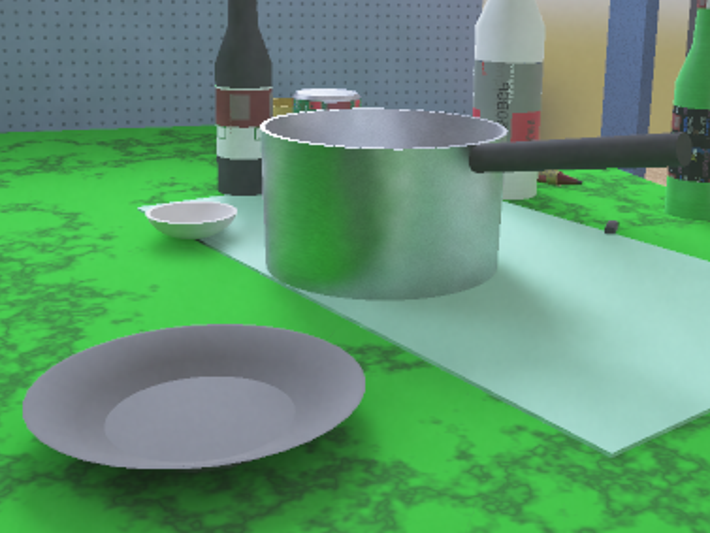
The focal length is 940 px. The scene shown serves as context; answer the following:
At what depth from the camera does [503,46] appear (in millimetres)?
967

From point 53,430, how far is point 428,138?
0.467 meters

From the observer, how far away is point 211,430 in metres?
0.510

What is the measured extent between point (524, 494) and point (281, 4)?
1.127m

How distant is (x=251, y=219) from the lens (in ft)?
3.021

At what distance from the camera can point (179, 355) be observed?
0.584 m

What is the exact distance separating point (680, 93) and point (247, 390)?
589mm

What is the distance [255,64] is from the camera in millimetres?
972

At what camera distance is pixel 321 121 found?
838 millimetres

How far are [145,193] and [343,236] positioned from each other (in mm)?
408

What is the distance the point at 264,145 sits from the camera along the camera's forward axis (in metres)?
0.733

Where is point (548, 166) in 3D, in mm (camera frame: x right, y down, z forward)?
(135, -69, 640)

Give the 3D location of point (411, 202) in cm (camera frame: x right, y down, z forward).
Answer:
(4.1, -4.7, 67.9)

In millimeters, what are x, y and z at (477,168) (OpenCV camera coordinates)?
(91, -73, 687)

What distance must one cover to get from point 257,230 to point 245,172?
14.0 centimetres

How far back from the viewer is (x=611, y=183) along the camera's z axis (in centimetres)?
110.0

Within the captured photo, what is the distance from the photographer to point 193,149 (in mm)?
1271
